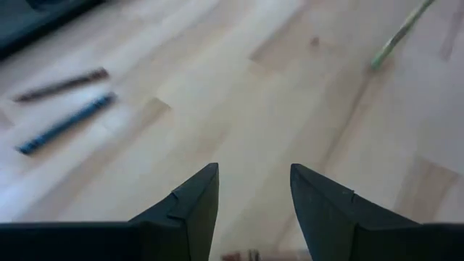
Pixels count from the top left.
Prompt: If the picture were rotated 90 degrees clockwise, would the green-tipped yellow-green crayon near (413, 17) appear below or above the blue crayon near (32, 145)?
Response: below

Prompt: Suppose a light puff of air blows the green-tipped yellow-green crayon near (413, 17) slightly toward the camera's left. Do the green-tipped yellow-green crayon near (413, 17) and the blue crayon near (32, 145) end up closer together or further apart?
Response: closer together

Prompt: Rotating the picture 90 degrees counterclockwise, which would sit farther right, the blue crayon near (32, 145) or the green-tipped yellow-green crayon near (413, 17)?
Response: the blue crayon

